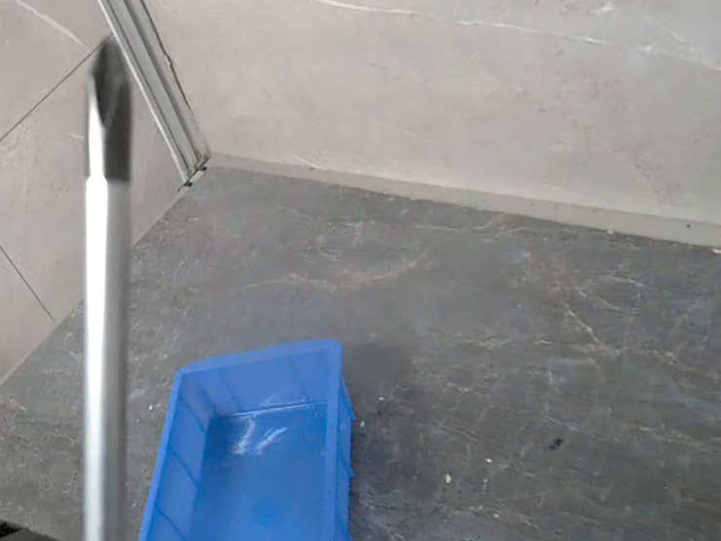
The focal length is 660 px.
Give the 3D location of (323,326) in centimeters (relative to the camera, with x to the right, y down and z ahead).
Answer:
(-3.4, 4.5, 59.5)

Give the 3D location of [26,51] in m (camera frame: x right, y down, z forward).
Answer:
(-0.375, -0.245, 0.712)

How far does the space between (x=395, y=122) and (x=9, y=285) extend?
46.8 cm

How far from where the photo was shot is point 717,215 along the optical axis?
1.923 feet

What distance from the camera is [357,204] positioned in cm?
70.3

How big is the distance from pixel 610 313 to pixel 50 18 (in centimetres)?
62.6

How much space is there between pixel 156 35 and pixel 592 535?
0.676m

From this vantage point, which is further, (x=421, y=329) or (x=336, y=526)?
(x=421, y=329)

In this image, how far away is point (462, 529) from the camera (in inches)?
17.41

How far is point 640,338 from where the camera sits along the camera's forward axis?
0.515 meters

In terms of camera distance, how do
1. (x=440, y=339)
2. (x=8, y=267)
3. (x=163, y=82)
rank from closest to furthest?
(x=440, y=339) < (x=8, y=267) < (x=163, y=82)

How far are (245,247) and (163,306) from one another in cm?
10.4

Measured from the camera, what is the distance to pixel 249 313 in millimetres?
634

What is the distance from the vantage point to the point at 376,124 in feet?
2.310

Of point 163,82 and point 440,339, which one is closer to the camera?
point 440,339

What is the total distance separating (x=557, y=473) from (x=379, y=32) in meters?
0.370

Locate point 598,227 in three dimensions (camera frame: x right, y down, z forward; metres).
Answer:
(0.161, -0.025, 0.595)

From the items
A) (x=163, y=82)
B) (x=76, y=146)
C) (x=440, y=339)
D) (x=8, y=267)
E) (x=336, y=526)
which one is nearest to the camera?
(x=336, y=526)

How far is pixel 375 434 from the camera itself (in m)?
0.507

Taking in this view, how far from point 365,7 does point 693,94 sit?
0.243m

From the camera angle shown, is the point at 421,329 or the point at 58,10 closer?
the point at 421,329

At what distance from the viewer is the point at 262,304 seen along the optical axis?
2.090 ft

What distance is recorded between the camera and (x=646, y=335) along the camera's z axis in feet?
1.693
